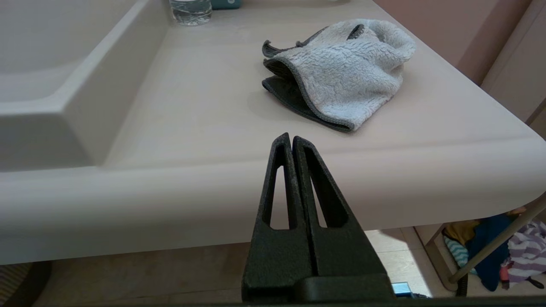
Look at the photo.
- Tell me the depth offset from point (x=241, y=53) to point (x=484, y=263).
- Along the depth axis, point (x=484, y=263) lies beyond point (x=241, y=53) by 20.0 inches.
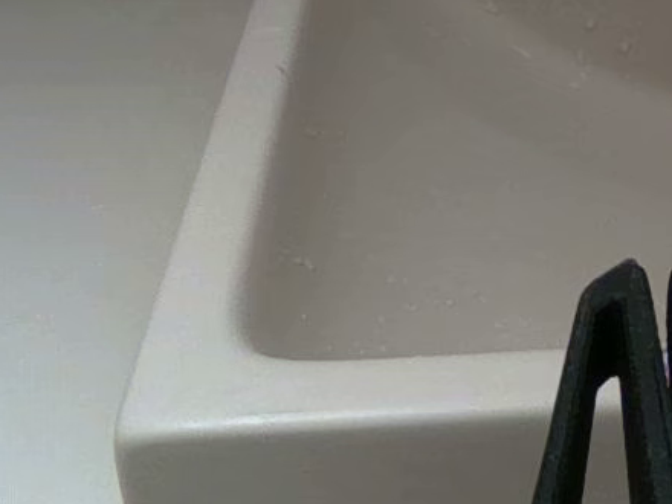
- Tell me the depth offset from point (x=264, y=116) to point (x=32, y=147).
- Along the depth axis, point (x=32, y=147) lies beyond point (x=264, y=116) by 5.1 inches.
